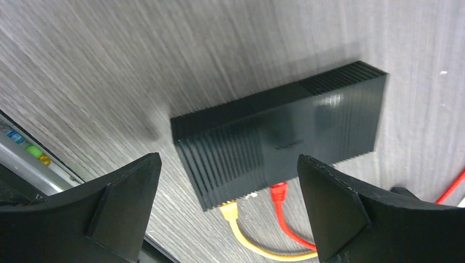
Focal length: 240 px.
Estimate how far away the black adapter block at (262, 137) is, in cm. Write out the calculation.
Actual span ≈ 13.6 cm
Edge pixels: (183, 166), (382, 94)
Apparent span = sqrt((382 - 183)^2 + (166 - 94)^2) = 212 px
Depth = focal length * actual span / apparent span = 240 * 13.6 / 212 = 15.4 cm
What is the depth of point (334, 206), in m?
0.098
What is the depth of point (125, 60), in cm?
13.0
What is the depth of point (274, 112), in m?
0.142
